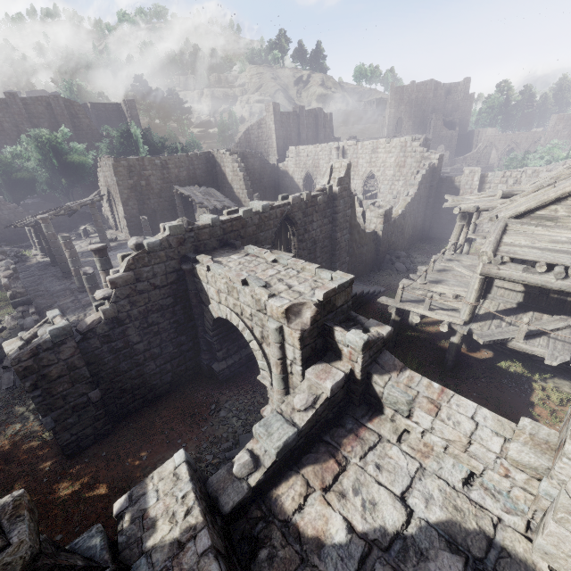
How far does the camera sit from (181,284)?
10.2 m

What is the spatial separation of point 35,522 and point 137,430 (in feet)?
21.9

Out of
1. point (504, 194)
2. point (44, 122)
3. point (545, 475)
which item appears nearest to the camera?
point (545, 475)

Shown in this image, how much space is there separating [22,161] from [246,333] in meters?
39.9

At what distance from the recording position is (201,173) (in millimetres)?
30406

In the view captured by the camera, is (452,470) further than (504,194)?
No

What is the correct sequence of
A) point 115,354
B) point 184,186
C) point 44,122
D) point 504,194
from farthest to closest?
1. point 44,122
2. point 184,186
3. point 504,194
4. point 115,354

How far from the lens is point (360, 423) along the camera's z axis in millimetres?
6855

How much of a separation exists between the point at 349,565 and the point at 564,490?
3451 mm

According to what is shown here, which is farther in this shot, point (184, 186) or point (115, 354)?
point (184, 186)

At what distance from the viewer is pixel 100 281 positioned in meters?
17.9

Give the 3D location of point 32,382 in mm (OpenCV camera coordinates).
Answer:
(-6541, 2503, 7383)

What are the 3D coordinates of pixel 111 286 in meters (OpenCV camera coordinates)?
(-5.15, 0.04, 8.47)

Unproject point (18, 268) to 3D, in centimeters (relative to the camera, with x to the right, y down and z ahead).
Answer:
(-1971, -128, 2106)

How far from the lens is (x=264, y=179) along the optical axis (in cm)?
3688

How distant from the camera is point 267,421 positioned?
620cm

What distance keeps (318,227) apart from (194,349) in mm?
8706

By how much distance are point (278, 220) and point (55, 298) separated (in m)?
13.5

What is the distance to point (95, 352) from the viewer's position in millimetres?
8602

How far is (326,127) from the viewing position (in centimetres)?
4353

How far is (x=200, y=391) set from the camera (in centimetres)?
1095

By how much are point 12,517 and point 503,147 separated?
265ft
